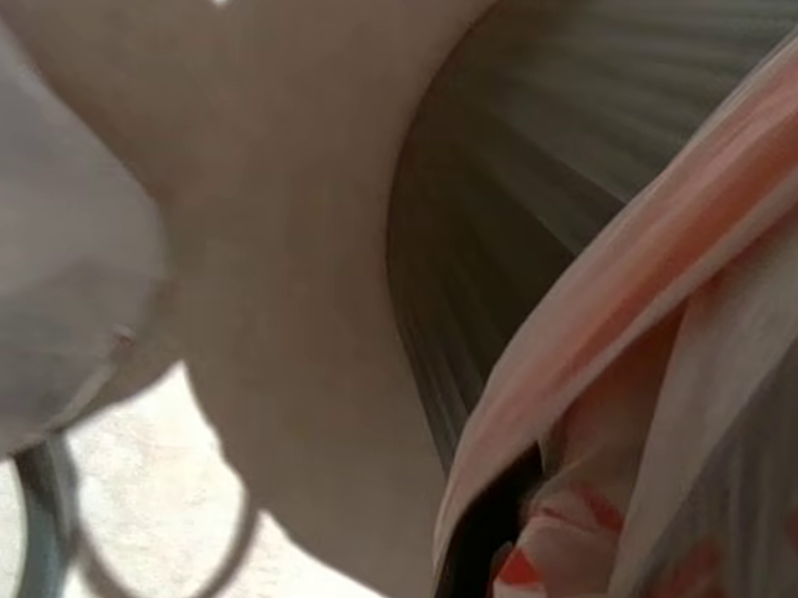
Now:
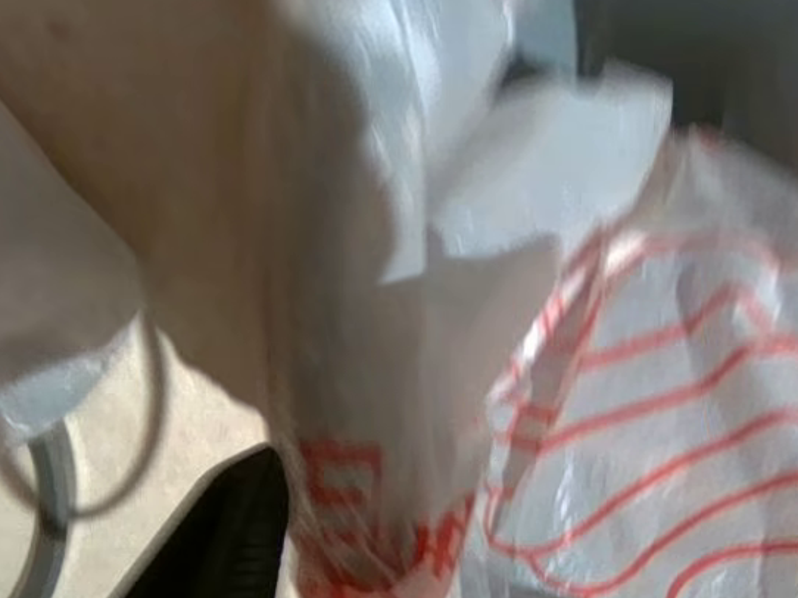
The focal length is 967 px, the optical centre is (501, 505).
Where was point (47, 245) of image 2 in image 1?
[25, 185]
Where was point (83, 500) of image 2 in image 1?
[83, 526]
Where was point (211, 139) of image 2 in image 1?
[255, 55]
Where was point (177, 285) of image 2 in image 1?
[208, 250]
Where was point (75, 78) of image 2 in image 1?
out of view
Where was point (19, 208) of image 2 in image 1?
out of view
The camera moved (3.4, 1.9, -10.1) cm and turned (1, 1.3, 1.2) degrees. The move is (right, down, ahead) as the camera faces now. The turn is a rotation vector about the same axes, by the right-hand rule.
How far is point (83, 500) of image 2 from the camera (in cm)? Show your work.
In image 1: (83, 526)
Lens distortion: small
Without the rotation = (83, 526) rotated by (-1, -1.3, -1.2) degrees = (57, 552)
Disparity in y = 552 − 500 = 52 px
Pixels from centre = 552 − 505 = 47 px
Depth = (focal length × move down − pixels from centre × move ahead) / disparity = (967 × 1.9 − 47 × (-10.1)) / 52 = (1837.3 − (-474.7)) / 52 = 2312 / 52 = 44.5 cm
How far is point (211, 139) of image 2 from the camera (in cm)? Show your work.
In image 1: (255, 55)
Lens distortion: small
Without the rotation = (255, 55) rotated by (-1, -1.3, -1.2) degrees = (224, 78)
Disparity in y = 78 − 139 = -61 px
Pixels from centre = 78 − 505 = -427 px
Depth = (focal length × move down − pixels from centre × move ahead) / disparity = (967 × 1.9 − (-427) × (-10.1)) / (-61) = (1837.3 − 4312.7) / (-61) = -2475.4 / (-61) = 40.6 cm
